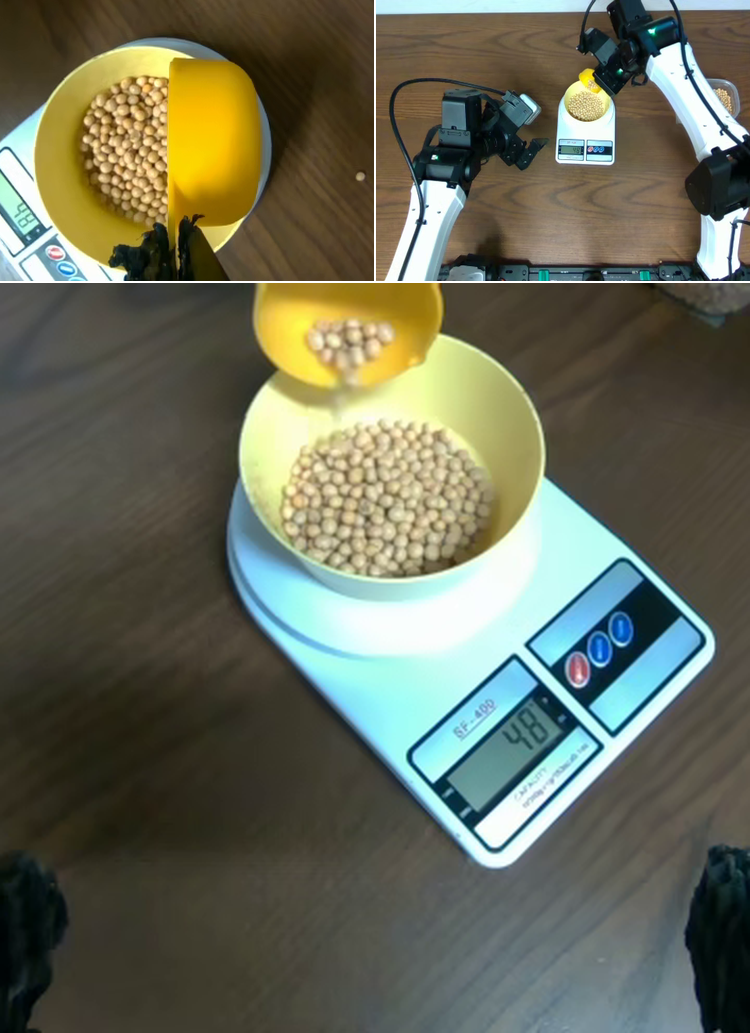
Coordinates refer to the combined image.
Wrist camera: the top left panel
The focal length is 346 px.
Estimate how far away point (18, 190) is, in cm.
25.3
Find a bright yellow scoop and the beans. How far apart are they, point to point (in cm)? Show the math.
Bright yellow scoop: at (211, 140), depth ≈ 10.6 cm
Beans: at (119, 150), depth ≈ 21.2 cm
Offset across the image ≈ 4.3 cm
Depth offset = 21.2 − 10.6 = 10.6 cm
Total distance = √(offset across the image² + depth offset²) = √(4.3² + 10.6²) = 11.4 cm
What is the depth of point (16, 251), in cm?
25.9
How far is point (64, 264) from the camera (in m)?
0.253
